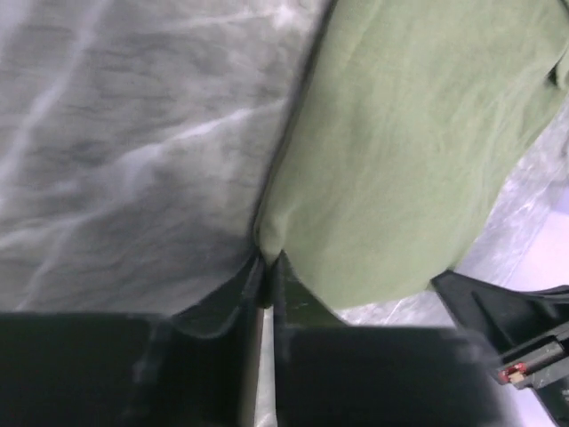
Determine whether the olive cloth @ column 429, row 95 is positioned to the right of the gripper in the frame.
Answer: Yes.
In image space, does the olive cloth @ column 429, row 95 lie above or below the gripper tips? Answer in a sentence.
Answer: In the photo, the olive cloth @ column 429, row 95 is above the gripper tips.
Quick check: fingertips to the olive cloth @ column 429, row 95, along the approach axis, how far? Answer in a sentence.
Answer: Projected onto the approach axis, the distance from the fingertips to the olive cloth @ column 429, row 95 comes to 71 millimetres.
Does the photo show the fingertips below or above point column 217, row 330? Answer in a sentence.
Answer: The fingertips appear above point column 217, row 330 in the photo.
